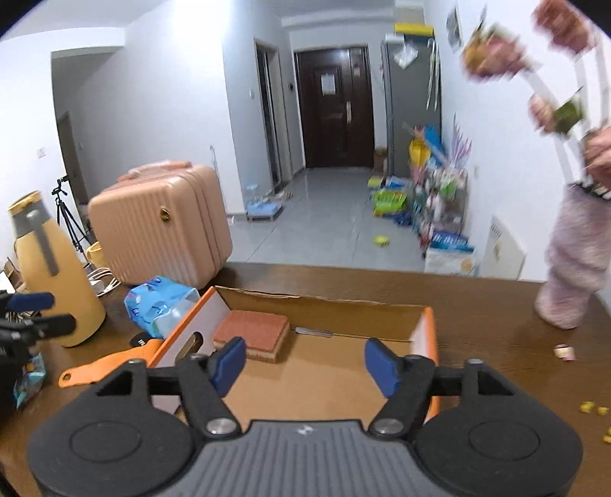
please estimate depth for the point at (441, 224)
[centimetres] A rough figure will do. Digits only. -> 182
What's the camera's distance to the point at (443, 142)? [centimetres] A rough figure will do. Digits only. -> 218
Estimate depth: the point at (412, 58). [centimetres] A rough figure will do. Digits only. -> 196
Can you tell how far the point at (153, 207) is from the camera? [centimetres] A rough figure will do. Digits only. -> 44
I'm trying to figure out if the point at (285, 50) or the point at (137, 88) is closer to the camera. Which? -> point at (137, 88)
